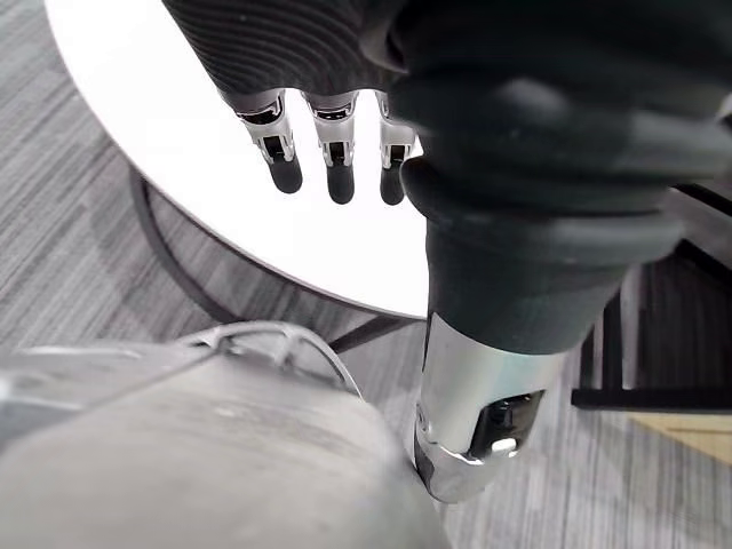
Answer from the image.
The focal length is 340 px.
Quick sanity check: the round table at (173, 102) more than 20 inches out from the camera?
No
